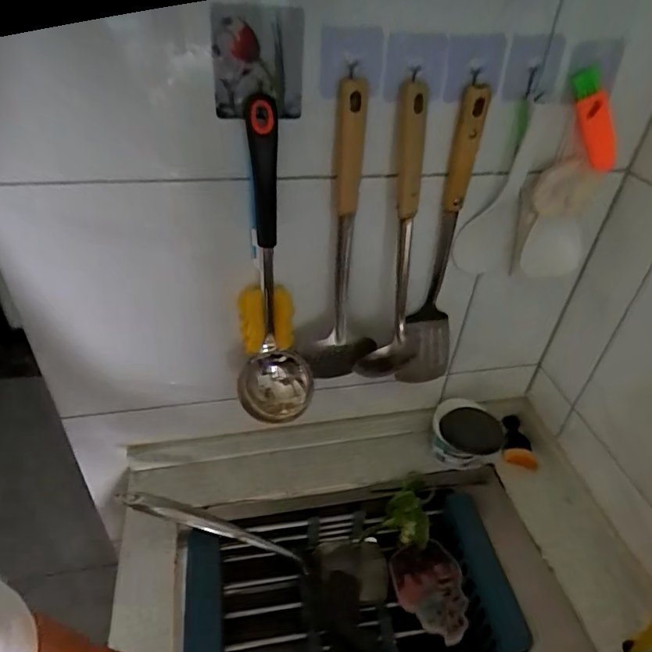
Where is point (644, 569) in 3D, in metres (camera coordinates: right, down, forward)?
(0.374, 0.286, 0.571)

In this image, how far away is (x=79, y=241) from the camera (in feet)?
1.51

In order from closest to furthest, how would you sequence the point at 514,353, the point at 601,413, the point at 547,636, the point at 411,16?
the point at 411,16, the point at 547,636, the point at 601,413, the point at 514,353

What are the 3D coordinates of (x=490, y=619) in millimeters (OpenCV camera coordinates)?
(196, 349, 579)

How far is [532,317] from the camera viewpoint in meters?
0.66

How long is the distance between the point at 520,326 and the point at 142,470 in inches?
22.03

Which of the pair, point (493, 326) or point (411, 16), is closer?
point (411, 16)

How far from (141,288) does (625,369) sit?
0.58 metres

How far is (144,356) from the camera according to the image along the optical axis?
0.60 metres

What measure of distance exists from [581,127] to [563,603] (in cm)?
52.8

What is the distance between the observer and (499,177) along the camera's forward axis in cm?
51.8

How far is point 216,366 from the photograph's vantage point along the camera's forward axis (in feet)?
2.02

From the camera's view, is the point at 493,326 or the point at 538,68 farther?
the point at 493,326

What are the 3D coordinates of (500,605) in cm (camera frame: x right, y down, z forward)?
(21.0, 33.5, 58.4)

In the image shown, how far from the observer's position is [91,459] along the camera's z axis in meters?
0.66

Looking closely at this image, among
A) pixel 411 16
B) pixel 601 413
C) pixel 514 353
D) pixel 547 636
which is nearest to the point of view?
pixel 411 16

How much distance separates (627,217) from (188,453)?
0.63 meters

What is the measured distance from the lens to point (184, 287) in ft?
1.78

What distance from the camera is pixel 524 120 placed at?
0.49 metres

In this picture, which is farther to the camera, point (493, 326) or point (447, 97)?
point (493, 326)

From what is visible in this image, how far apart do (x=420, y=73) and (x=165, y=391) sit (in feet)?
1.53

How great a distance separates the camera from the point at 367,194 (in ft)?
1.64

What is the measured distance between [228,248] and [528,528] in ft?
1.76
